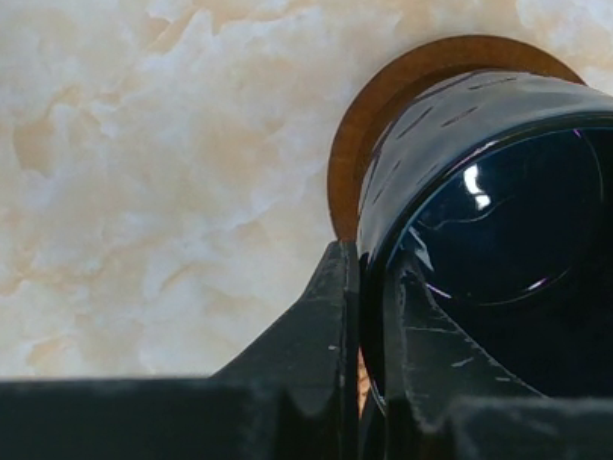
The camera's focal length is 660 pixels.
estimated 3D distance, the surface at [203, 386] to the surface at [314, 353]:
5.4 centimetres
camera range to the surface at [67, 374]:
26.0 centimetres
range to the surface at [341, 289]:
11.3 centimetres
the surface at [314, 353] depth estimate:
8.8 centimetres
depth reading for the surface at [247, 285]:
25.3 centimetres
